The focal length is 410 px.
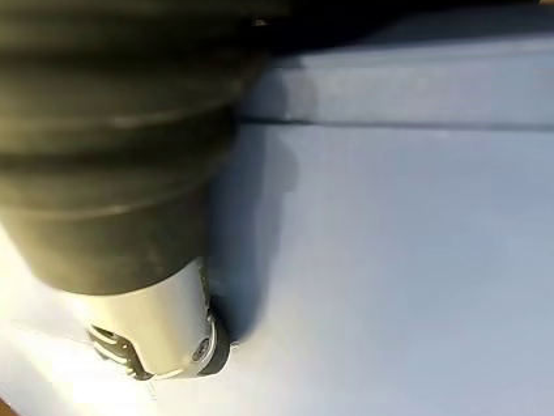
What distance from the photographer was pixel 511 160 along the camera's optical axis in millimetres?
69

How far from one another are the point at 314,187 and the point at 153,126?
3.3 centimetres

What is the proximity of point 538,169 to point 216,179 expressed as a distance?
6.5 cm

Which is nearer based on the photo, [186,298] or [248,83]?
[248,83]

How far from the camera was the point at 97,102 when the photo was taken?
66 millimetres

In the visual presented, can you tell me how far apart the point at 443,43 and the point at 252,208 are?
0.05m

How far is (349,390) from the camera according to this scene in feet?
0.39

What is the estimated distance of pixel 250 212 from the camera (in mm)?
98

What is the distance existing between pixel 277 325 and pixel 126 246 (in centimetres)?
4.9

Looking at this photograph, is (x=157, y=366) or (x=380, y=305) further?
(x=157, y=366)

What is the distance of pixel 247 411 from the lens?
15.4 cm

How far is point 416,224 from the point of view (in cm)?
8.1

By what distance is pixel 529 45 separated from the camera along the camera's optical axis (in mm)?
61

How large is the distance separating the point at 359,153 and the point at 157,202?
0.04 metres

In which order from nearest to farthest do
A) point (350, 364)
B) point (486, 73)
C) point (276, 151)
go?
1. point (486, 73)
2. point (276, 151)
3. point (350, 364)

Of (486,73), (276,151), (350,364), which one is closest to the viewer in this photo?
(486,73)

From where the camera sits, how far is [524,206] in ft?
0.23

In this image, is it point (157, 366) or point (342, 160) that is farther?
point (157, 366)

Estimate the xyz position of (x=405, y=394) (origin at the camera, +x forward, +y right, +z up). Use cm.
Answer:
(10.7, 3.5, -5.0)

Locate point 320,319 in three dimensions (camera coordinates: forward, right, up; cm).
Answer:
(10.6, 1.2, -2.9)

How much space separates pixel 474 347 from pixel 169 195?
0.240 ft

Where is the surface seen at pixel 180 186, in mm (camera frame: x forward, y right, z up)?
(82, -19, 4)

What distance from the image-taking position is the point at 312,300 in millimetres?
104
